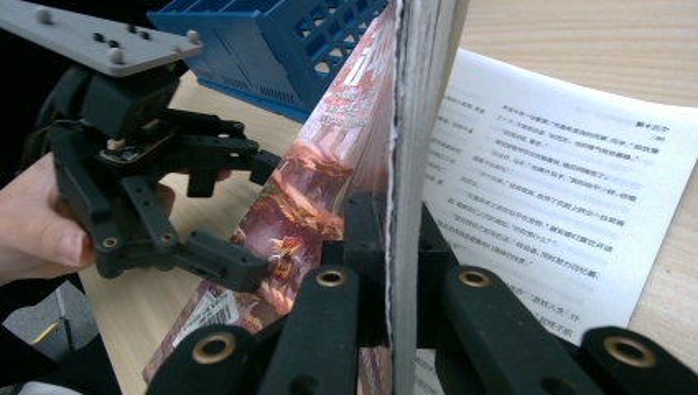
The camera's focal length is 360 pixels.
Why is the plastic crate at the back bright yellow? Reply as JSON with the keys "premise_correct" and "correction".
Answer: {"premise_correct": false, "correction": "The plastic crate at the back is blue, not yellow."}
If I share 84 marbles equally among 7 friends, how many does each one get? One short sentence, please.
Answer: Each friend gets 12 marbles.
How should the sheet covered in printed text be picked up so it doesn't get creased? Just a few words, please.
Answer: Gently, by its edges
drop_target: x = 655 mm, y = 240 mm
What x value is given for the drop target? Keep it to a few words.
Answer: 655 mm
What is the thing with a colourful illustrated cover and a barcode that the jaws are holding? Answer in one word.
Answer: Book
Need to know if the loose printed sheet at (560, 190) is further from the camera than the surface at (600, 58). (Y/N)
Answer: N
